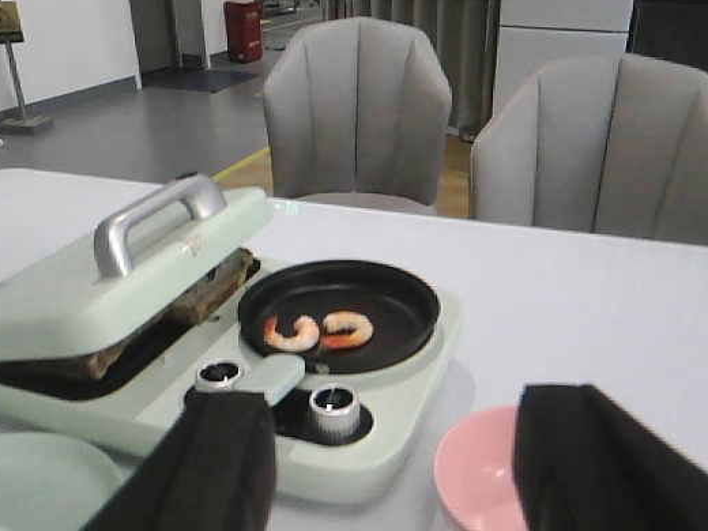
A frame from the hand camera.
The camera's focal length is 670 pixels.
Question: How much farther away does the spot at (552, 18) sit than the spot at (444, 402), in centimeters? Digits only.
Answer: 244.1

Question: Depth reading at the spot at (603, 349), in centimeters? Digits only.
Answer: 62.6

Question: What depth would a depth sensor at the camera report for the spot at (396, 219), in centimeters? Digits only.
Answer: 91.6

